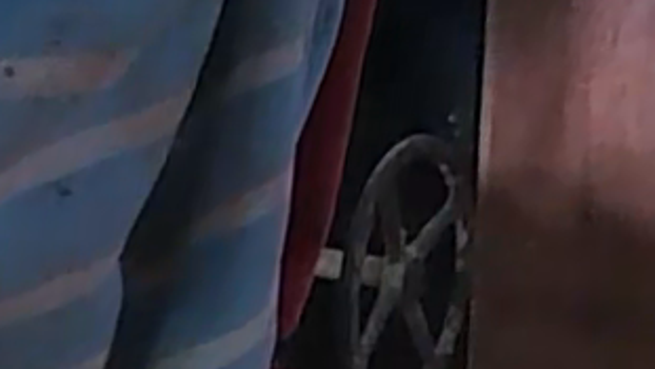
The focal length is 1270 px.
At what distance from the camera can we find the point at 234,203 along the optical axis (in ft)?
0.679

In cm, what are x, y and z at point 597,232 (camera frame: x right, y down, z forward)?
(39.2, 7.0, 184.1)

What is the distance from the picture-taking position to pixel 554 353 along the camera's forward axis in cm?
185.5

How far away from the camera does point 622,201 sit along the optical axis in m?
1.816

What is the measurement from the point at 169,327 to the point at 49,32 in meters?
0.063

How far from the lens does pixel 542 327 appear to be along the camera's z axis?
1870mm

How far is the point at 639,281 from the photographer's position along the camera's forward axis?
70.96 inches

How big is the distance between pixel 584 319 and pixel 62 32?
5.687 ft

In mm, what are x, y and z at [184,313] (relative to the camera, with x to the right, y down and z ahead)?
(-23, 21, 208)

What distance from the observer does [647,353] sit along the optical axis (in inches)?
69.88

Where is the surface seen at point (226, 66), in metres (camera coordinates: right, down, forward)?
(-0.016, -0.019, 0.203)

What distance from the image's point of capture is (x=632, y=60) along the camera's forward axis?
1.804 metres

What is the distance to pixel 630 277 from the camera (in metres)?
1.810

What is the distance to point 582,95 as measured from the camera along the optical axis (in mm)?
1844
